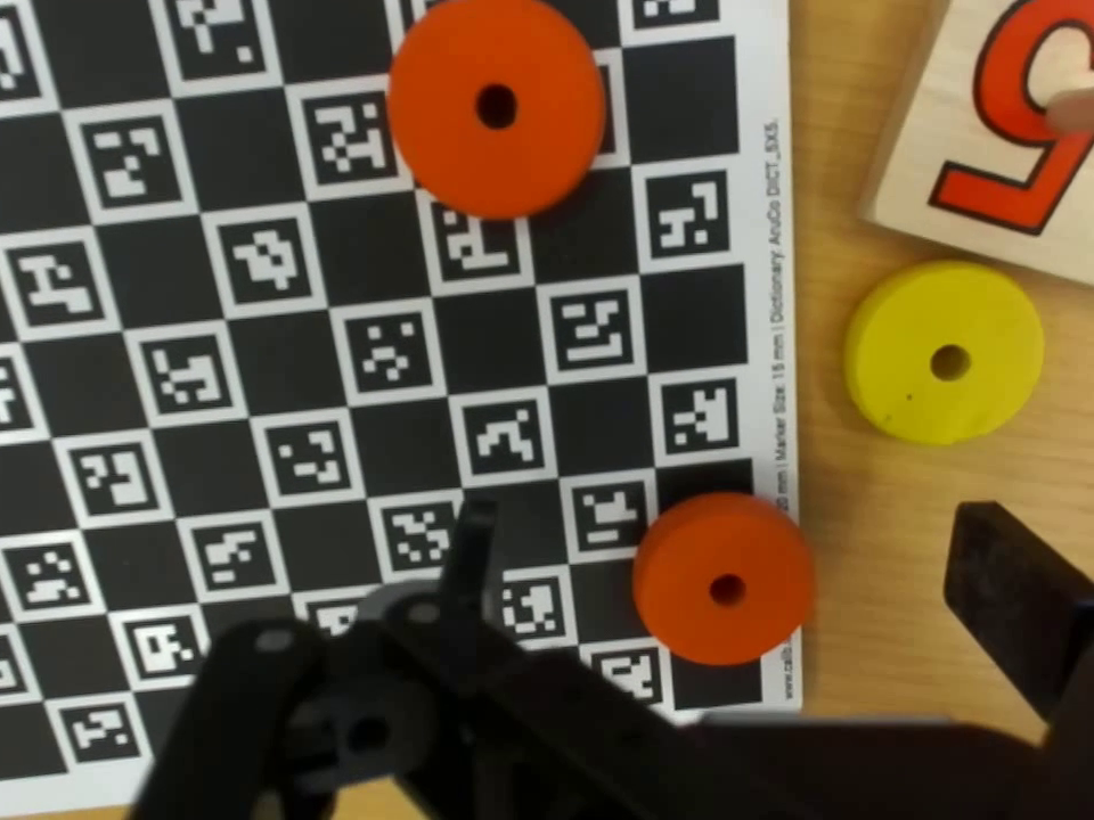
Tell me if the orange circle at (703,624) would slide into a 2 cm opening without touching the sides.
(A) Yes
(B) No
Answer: B
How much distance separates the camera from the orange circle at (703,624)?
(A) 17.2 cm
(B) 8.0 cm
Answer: A
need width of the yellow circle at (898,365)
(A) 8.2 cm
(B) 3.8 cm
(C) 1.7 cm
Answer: B
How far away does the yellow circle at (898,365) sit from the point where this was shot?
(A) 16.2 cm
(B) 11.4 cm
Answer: A
